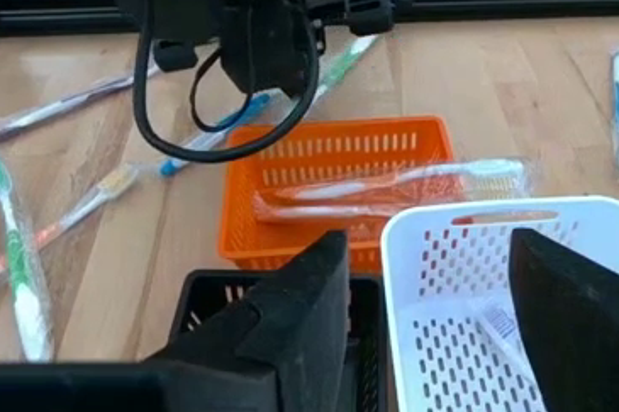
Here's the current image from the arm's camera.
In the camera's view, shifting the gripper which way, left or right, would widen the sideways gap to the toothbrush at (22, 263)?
right
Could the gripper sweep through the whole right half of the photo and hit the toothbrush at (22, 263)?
no
